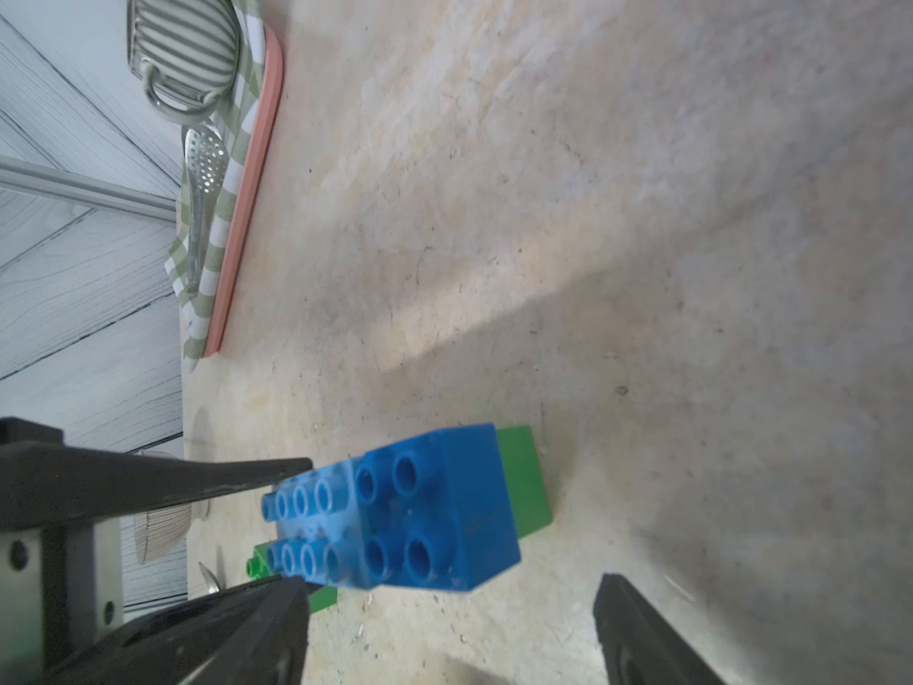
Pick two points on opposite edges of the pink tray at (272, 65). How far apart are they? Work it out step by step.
True size ≈ 28.3 cm
Opposite edges: (218, 349), (276, 38)
Apparent size = sqrt((276 - 218)^2 + (349 - 38)^2) = 316 px
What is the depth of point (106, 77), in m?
0.485
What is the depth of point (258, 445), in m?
0.332
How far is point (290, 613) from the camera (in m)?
0.083
